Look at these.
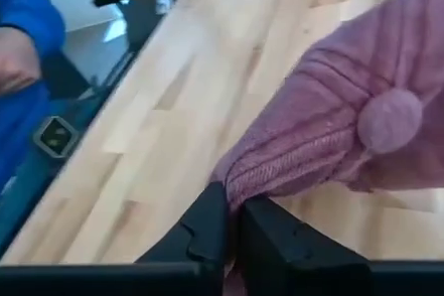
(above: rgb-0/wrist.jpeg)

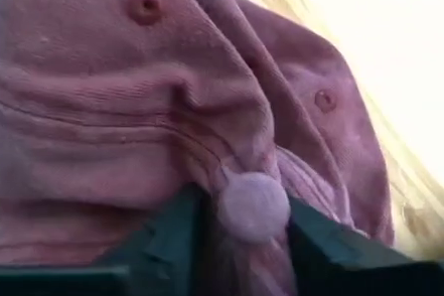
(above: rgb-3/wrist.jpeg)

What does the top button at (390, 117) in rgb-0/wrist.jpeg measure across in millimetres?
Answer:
19mm
